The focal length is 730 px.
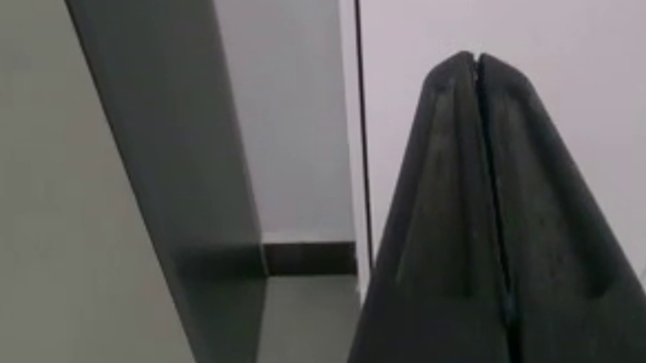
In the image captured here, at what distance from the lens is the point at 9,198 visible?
0.653 metres

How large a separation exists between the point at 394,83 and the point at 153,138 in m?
0.234

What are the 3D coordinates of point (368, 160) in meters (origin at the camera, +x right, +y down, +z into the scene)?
(0.037, -0.018, 0.594)

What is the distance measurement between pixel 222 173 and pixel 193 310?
0.186 m

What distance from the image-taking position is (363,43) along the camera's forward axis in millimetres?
512

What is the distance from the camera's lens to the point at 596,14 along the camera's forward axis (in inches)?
19.04

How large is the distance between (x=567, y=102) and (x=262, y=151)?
1.846ft

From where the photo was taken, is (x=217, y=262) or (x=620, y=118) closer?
(x=620, y=118)

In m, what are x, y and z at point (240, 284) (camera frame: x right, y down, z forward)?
(-0.110, 0.136, 1.016)

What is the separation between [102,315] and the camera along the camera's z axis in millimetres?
782

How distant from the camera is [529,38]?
50.1 centimetres

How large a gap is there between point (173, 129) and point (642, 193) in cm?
43.7

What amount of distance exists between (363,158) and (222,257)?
372 mm

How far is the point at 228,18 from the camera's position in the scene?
87.6cm

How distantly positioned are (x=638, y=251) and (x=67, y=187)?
51.9cm

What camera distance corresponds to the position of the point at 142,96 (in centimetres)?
62.5

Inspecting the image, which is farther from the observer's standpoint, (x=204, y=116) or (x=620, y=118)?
(x=204, y=116)

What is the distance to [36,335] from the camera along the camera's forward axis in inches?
32.04

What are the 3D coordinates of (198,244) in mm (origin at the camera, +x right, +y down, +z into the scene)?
(-130, 64, 798)

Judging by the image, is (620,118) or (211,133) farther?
(211,133)

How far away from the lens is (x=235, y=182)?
98.0 cm
